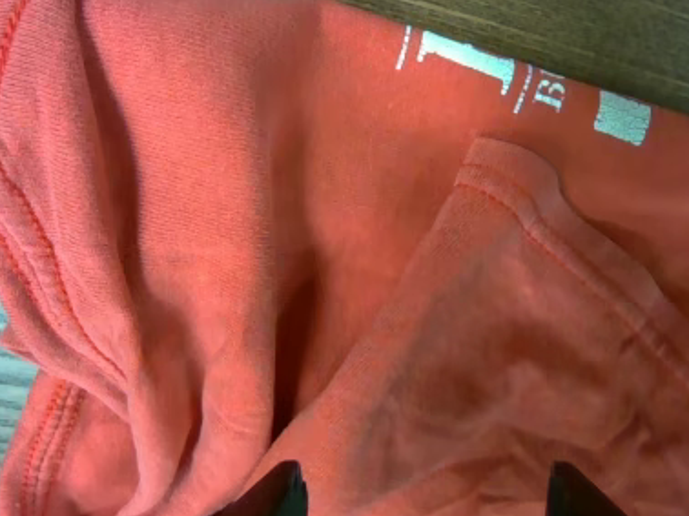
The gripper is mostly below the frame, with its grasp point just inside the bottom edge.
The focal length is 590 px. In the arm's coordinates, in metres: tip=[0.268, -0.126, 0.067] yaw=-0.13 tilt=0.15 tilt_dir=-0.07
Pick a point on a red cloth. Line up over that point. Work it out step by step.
Red cloth: pixel (370, 256)
Spot straight below the gripper: (393, 321)
Offset right in the picture ≈ -0.005 m
Offset up in the picture ≈ 0.012 m
Picture right, in the arm's axes = (cos(yaw), sin(yaw)) = (cos(-0.13), sin(-0.13)) = (0.992, -0.130)
Picture up, in the arm's axes = (-sin(yaw), cos(yaw)) = (0.130, 0.992)
Move = offset right × picture right + offset up × picture up = -0.005 × (0.992, -0.130) + 0.012 × (0.130, 0.992) = (-0.003, 0.013) m
Goal = tip + move = (0.268, -0.126) + (-0.003, 0.013) = (0.265, -0.113) m
Distance to move = √((-0.003)² + 0.013²) = 0.013 m
Lined up already (within 0.02 m)? 0.013 < 0.02, so yes
